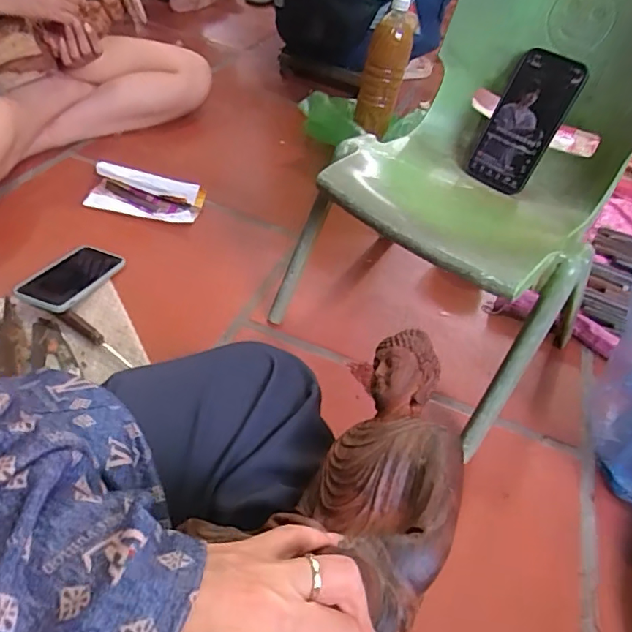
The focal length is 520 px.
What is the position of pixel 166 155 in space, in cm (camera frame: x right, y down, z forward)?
(-31.0, -33.3, 108.2)

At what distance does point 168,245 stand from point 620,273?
79.8cm

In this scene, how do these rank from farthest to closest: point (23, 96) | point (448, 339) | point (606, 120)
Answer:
point (23, 96) > point (448, 339) > point (606, 120)

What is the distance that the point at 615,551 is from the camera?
0.589 meters

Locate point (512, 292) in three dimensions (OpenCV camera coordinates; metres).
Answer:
(0.187, -0.023, 0.498)

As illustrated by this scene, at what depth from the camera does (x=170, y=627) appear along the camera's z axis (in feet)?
0.586

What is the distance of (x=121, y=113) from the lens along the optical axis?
1.080 metres

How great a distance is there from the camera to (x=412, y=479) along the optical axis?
0.352 metres

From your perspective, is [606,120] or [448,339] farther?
[448,339]

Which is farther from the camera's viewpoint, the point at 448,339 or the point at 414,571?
the point at 448,339

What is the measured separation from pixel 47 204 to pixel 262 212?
380 mm

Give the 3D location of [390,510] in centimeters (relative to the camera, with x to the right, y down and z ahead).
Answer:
(4.9, 12.9, 34.5)

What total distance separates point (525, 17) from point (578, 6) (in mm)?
59

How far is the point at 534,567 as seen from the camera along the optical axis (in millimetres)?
562

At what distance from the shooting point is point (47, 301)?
69.4cm

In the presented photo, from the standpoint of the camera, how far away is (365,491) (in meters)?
0.354

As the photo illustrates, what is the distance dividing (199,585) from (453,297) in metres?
0.728

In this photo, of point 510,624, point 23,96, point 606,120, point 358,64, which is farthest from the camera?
point 358,64

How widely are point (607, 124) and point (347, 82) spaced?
2.940 ft

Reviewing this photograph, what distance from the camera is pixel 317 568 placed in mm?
218

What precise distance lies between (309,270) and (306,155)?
14.89 inches

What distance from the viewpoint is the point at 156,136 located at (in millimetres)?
1100

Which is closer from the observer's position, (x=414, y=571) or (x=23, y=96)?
(x=414, y=571)
